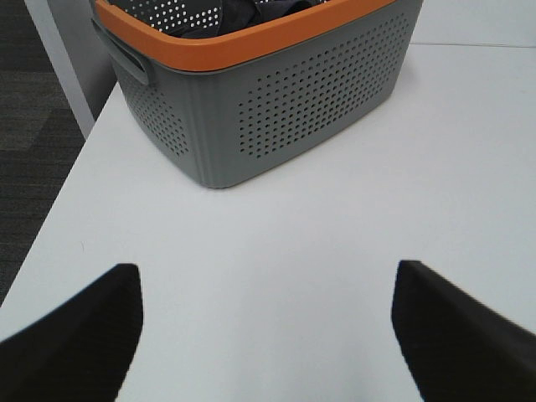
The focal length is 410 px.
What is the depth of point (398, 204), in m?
0.464
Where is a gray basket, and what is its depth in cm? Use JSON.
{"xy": [327, 110], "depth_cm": 48.1}
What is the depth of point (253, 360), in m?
0.351
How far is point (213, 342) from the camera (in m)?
0.361
